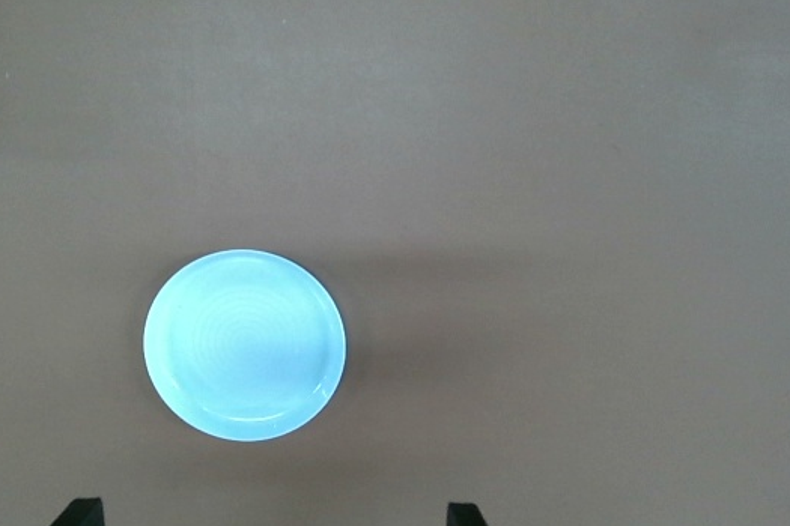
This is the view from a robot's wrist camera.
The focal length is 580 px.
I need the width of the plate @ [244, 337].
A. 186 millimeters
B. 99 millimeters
A. 186 millimeters
